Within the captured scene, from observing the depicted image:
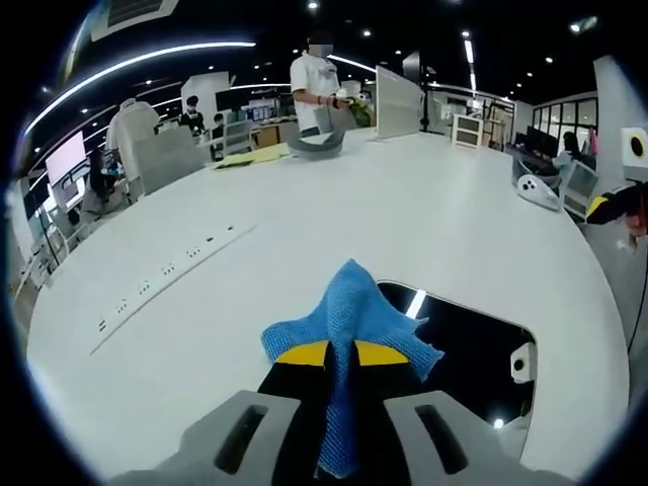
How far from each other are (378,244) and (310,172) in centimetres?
30.5

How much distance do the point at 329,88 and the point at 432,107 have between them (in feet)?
3.153

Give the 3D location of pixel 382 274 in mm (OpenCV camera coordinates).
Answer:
(43, 25, 193)

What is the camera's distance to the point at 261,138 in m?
3.934

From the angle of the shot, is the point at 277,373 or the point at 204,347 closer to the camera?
the point at 277,373

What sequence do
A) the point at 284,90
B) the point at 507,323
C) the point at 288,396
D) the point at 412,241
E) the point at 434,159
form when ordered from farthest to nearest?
the point at 284,90, the point at 434,159, the point at 412,241, the point at 507,323, the point at 288,396

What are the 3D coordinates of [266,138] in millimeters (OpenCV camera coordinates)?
(-1465, -2336, 3976)

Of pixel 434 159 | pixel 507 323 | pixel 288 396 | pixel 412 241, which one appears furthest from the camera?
pixel 434 159

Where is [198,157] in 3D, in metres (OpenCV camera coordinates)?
(-0.932, -0.617, 1.150)

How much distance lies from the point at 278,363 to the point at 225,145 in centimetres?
297.5

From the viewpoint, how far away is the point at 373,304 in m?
0.139

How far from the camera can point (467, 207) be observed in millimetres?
305

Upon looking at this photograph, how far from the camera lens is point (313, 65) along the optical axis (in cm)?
109.2

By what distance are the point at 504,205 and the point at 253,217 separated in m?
0.457

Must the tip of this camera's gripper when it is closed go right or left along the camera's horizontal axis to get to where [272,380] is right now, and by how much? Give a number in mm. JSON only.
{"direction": "left", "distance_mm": 22}

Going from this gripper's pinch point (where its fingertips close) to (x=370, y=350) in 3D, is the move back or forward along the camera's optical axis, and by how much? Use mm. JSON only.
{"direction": "back", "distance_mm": 29}

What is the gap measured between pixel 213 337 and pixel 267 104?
6457mm

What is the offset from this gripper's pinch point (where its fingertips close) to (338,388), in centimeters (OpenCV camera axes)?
(0.4, 2.2, -3.1)

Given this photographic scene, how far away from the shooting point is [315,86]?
1.179 meters

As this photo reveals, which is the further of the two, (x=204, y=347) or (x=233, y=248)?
(x=233, y=248)

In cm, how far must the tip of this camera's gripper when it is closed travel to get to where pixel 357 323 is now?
1.7

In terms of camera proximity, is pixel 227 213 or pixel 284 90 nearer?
pixel 227 213

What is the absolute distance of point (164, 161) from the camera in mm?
937

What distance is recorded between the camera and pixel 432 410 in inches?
1.94

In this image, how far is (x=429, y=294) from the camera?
6.44 inches

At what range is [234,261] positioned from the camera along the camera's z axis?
21.7 centimetres

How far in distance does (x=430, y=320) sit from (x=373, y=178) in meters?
0.331
